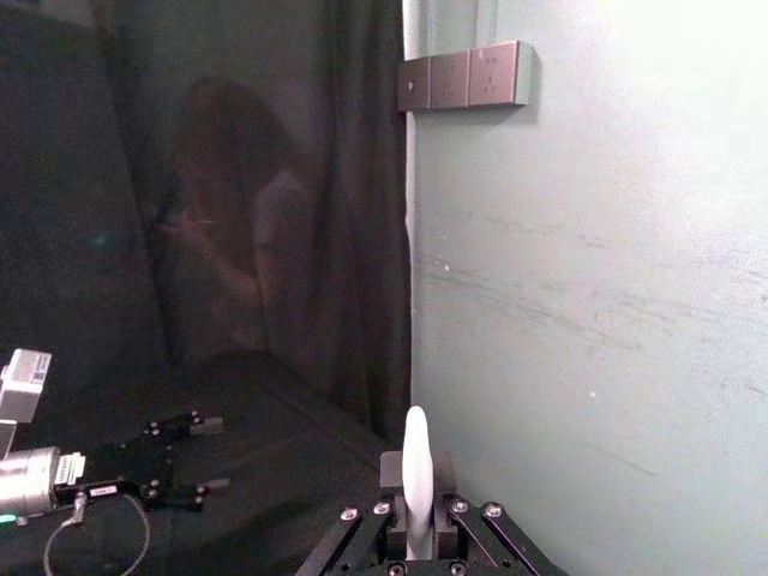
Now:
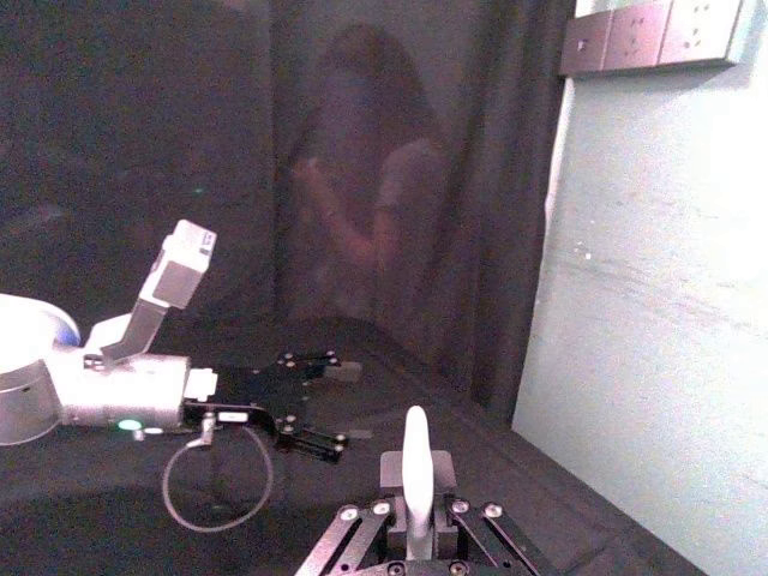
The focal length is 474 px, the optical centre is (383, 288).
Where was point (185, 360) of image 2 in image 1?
[52, 451]
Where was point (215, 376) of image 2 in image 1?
[83, 458]
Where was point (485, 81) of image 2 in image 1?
[333, 123]
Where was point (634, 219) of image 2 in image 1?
[474, 234]
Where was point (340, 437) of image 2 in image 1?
[200, 489]
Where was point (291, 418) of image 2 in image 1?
[155, 482]
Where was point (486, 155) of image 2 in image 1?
[345, 188]
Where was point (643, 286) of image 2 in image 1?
[489, 291]
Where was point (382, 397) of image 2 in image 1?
[267, 429]
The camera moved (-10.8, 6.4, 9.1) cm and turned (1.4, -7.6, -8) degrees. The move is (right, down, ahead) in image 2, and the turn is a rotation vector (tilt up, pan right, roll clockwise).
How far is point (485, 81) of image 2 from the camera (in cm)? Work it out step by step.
Same point in image 1: (333, 123)
Lens distortion: small
With the camera's turn undone = (333, 123) rotated by (-1.4, 7.6, 8) degrees = (418, 135)
Disparity in x = 418 - 485 = -67 px
Pixels from centre = 418 - 383 = 35 px
Depth = (focal length × move right - pixels from centre × move ahead) / disparity = (474 × (-10.8) - 35 × 9.1) / (-67) = (-5119.2 - 318.5) / (-67) = -5437.7 / (-67) = 81.2 cm
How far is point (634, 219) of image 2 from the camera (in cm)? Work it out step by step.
Same point in image 1: (474, 234)
Lens distortion: small
With the camera's turn undone = (474, 234) rotated by (-1.4, 7.6, 8) degrees = (547, 262)
Disparity in x = 547 - 634 = -87 px
Pixels from centre = 547 - 383 = 164 px
Depth = (focal length × move right - pixels from centre × move ahead) / disparity = (474 × (-10.8) - 164 × 9.1) / (-87) = (-5119.2 - 1492.4) / (-87) = -6611.6 / (-87) = 76.0 cm
